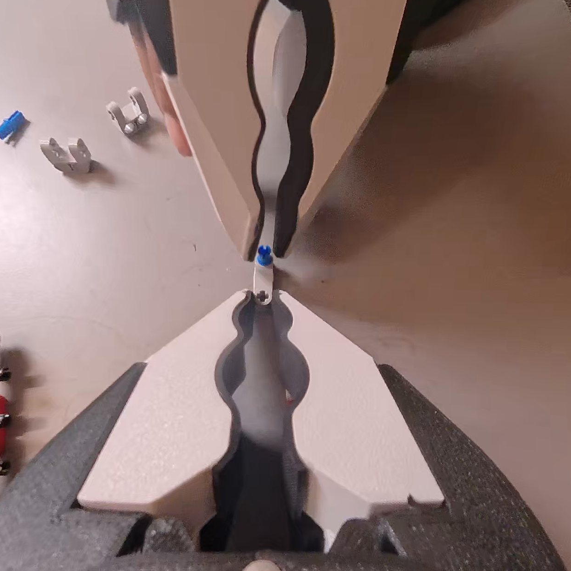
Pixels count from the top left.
<question>Depth to the small light grey lego beam at x=261, y=278, please.
Options: 29.6 cm | 15.4 cm</question>
<answer>15.4 cm</answer>
<question>Estimate the camera's range to the loose blue pin at x=9, y=125.
Options: 66.1 cm | 34.0 cm | 128.3 cm | 17.5 cm</question>
<answer>17.5 cm</answer>
<question>From the camera, how far is the point at x=549, y=395?
Options: 7.9 cm | 14.8 cm | 27.7 cm | 51.7 cm</question>
<answer>14.8 cm</answer>
<question>How far from the camera would you say the point at x=100, y=284 is?
Options: 10.7 cm | 15.4 cm</question>
<answer>15.4 cm</answer>
<question>Depth difference? the point at x=144, y=159 vs. the point at x=122, y=14.
Options: 7.1 cm | 3.8 cm | 13.2 cm | 2.0 cm</question>
<answer>7.1 cm</answer>
